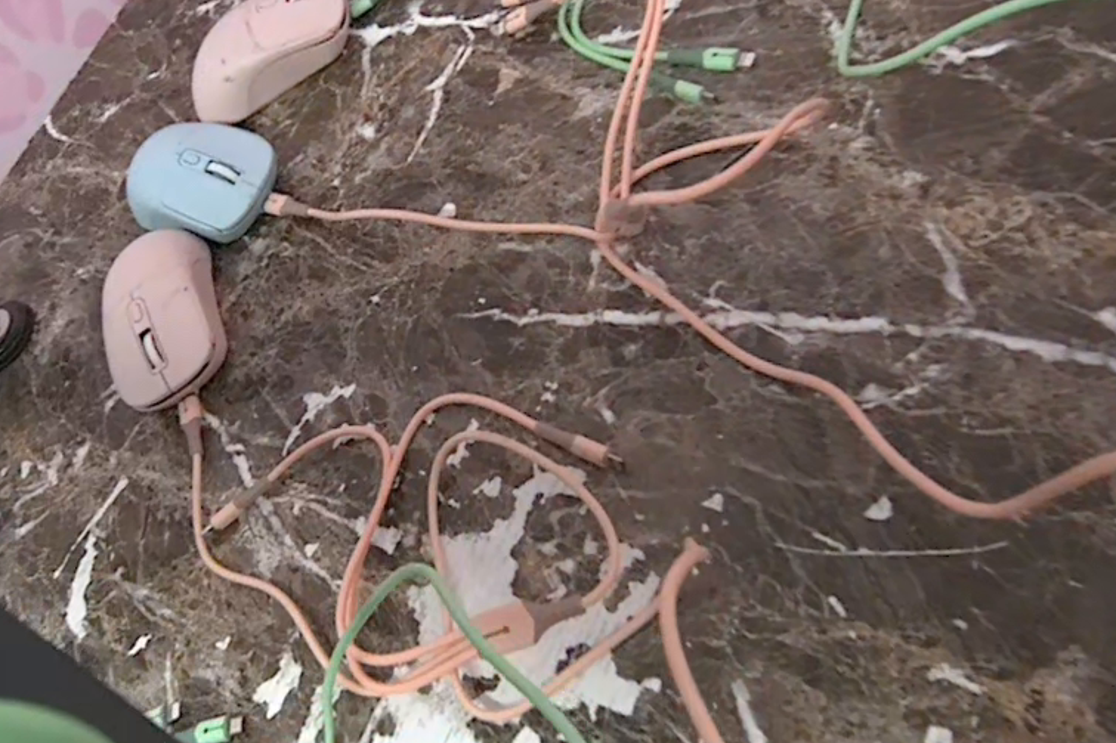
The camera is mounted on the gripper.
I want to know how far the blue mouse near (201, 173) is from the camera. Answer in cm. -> ~52.9 centimetres
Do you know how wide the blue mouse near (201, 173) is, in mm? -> ~57 millimetres
